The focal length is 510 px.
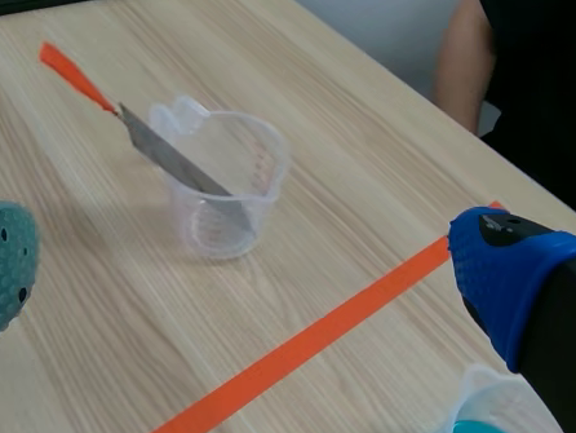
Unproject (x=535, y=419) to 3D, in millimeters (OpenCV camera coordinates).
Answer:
(144, 118, 292)

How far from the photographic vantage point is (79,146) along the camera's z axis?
458 millimetres

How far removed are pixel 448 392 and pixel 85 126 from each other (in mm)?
390

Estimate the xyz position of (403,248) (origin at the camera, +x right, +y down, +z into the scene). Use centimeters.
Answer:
(10.0, 2.8, 44.0)

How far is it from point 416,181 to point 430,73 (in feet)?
1.792

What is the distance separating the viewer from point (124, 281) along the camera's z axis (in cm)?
37.9

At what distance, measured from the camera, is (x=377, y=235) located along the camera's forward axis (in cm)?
44.5

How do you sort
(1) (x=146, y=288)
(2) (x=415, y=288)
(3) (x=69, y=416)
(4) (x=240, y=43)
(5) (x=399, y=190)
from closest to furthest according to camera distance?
(3) (x=69, y=416) → (1) (x=146, y=288) → (2) (x=415, y=288) → (5) (x=399, y=190) → (4) (x=240, y=43)

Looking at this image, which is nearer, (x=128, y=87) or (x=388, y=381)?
(x=388, y=381)

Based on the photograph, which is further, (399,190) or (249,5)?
(249,5)

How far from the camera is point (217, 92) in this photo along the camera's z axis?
0.538 metres

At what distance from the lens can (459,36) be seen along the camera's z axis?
28.42 inches

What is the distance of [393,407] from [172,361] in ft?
0.509

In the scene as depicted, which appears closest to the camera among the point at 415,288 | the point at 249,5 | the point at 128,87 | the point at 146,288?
the point at 146,288

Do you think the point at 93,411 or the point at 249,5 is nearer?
the point at 93,411

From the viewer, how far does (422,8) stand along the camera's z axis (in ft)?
2.854

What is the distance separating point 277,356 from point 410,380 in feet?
0.320

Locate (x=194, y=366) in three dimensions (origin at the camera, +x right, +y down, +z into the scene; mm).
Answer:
(-64, 102, 346)

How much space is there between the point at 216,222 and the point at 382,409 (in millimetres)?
173

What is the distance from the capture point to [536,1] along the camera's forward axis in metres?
0.646

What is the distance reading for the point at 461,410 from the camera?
28.7 centimetres

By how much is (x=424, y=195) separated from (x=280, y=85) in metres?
0.202

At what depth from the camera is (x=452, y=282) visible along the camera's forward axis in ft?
1.392
